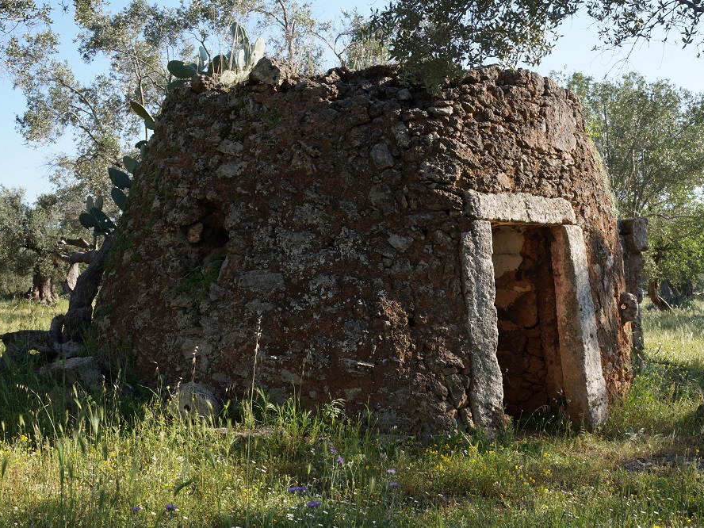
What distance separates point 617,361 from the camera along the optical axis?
626 centimetres

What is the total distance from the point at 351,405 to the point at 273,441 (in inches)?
26.7

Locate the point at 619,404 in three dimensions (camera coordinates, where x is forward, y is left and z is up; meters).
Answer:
(6.11, -2.55, -1.34)

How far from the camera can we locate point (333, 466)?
3.82m

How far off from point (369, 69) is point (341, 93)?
0.42 metres

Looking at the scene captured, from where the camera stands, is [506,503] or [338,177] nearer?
[506,503]

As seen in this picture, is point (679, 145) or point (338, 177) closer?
point (338, 177)

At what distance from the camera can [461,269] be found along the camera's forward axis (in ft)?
16.6

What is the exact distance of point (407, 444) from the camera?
4.70 m

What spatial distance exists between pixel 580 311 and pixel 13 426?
4642mm

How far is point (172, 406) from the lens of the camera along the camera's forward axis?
4.66 metres

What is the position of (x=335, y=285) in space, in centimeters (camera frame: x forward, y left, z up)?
(502, 13, -17)

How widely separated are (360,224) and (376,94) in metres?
1.21

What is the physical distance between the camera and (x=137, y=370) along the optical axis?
5.39 m

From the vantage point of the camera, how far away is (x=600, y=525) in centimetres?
339

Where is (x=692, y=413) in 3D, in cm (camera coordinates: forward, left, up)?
(606, -323, -142)

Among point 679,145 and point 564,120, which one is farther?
point 679,145

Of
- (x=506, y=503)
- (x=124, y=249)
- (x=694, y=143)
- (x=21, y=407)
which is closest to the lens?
(x=506, y=503)

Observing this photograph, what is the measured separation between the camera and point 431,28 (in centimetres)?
550

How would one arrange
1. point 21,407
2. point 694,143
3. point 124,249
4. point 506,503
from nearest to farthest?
point 506,503
point 21,407
point 124,249
point 694,143

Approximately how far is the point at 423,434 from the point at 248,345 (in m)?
1.49

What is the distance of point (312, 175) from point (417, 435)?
220 centimetres

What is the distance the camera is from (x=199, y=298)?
5.28 meters
